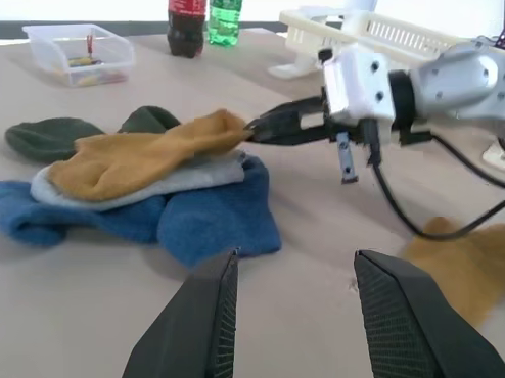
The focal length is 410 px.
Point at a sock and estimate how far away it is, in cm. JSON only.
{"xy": [112, 166], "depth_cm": 30.1}
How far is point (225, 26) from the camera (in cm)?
74.1
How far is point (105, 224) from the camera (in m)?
0.271
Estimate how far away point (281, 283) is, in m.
0.274
